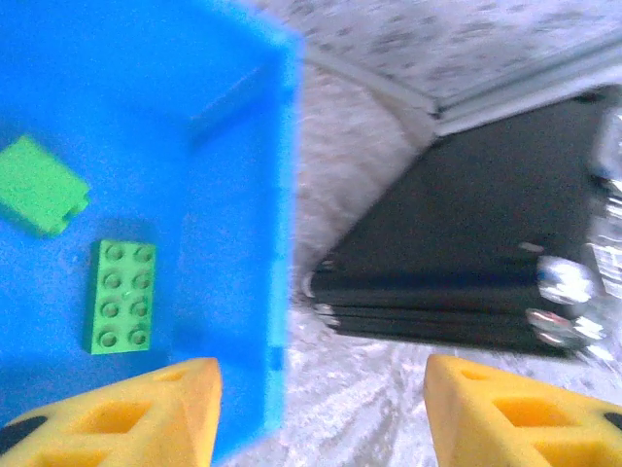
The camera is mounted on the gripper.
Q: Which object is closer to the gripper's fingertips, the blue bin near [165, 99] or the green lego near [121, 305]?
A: the green lego
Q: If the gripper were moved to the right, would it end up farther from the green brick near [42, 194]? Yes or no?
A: yes
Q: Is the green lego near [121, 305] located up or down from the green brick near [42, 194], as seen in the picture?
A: down
